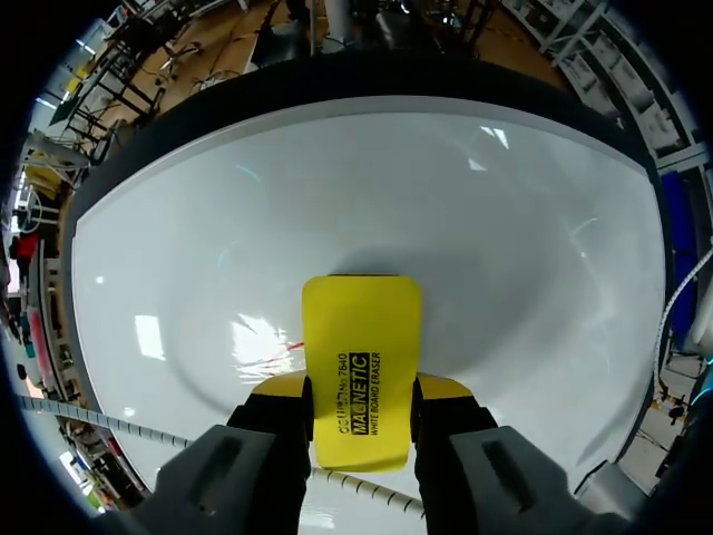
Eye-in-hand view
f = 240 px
* **the eraser seen at column 364, row 373 depth from viewpoint:** 8.6 cm
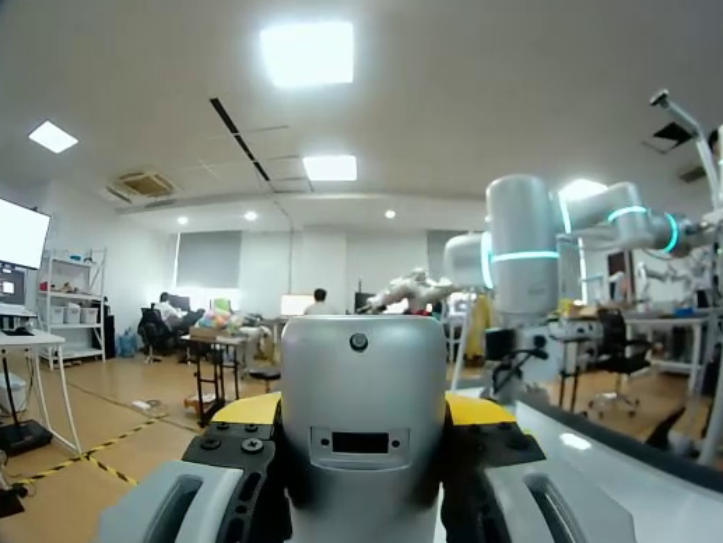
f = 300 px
* **the spot at pixel column 203, row 150 depth from viewpoint:** 271.0 cm
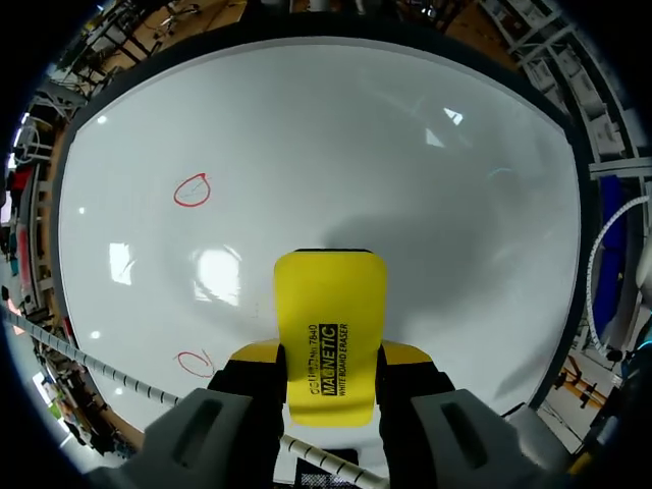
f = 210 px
* **the eraser seen at column 328, row 326 depth from viewpoint:** 8.5 cm
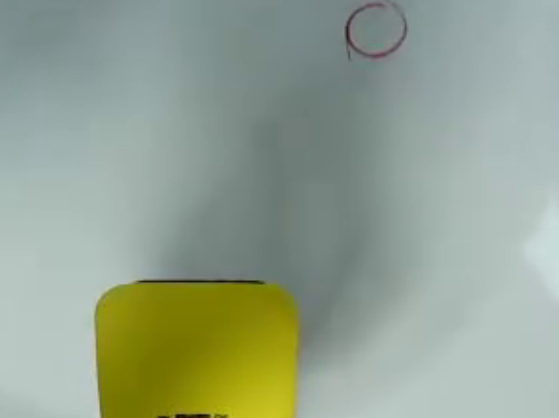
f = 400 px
* **the eraser seen at column 200, row 366 depth from viewpoint:** 7.9 cm
